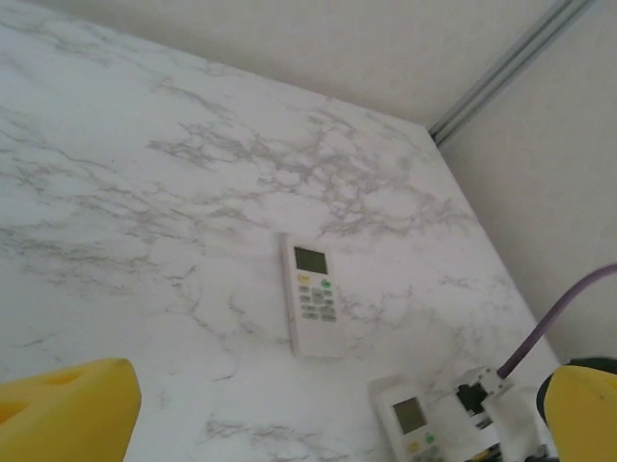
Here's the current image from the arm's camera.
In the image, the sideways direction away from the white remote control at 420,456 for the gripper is left.
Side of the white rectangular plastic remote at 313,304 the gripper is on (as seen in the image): right
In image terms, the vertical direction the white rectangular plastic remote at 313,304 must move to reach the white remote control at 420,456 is down.
